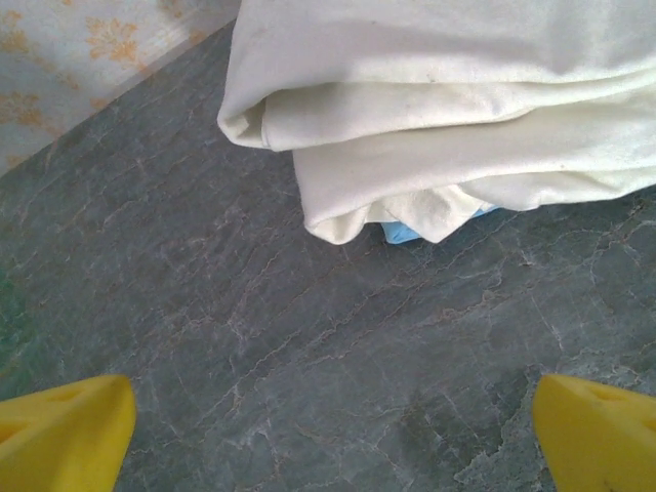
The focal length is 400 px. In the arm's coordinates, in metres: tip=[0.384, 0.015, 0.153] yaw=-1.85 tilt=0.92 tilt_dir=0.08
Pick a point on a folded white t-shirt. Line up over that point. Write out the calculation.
Folded white t-shirt: pixel (441, 72)
Going straight down, the gripper lands at: (443, 399)
Gap right in the picture ≈ 0.030 m
Gap up in the picture ≈ 0.115 m
Picture right, in the arm's axes = (cos(yaw), sin(yaw)) = (cos(-1.85), sin(-1.85)) = (-0.276, -0.961)
Picture up, in the arm's axes = (-sin(yaw), cos(yaw)) = (0.961, -0.276)
Move = gap right * picture right + gap up * picture up = 0.030 * (-0.276, -0.961) + 0.115 * (0.961, -0.276) = (0.102, -0.061) m
New position = tip + move = (0.384, 0.015) + (0.102, -0.061) = (0.486, -0.046) m
Distance to move = sqrt(0.102^2 + (-0.061)^2) = 0.119 m
Lined up before the move (within 0.02 m)? 0.119 >= 0.02, so no
